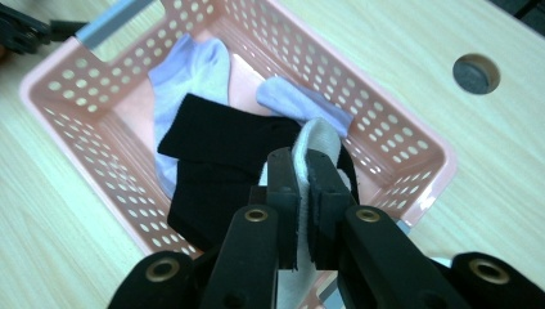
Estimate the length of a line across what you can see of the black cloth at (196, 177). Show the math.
Physical span ≈ 12.7 cm
Edge pixels: (167, 219), (244, 112)
Apparent span = √((244 - 167)² + (219 - 112)²) = 132 px
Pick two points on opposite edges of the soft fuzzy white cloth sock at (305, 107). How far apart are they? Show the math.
Physical span ≈ 9.3 cm
Edge pixels: (259, 88), (348, 125)
Apparent span = √((348 - 259)² + (125 - 88)²) = 96 px
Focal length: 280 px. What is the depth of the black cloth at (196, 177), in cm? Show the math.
Depth = focal length · physical span / apparent span = 280 · 12.7 / 132 = 26.9 cm
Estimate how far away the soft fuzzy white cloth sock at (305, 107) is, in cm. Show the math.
Depth = focal length · physical span / apparent span = 280 · 9.3 / 96 = 27.1 cm
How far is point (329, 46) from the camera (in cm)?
22.6
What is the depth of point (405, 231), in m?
0.19
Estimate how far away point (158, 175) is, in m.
0.28
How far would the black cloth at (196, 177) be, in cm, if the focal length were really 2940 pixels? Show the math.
Depth = focal length · physical span / apparent span = 2940 · 12.7 / 132 = 282.9 cm
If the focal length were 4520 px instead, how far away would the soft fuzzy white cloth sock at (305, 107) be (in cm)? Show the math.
Depth = focal length · physical span / apparent span = 4520 · 9.3 / 96 = 437.9 cm
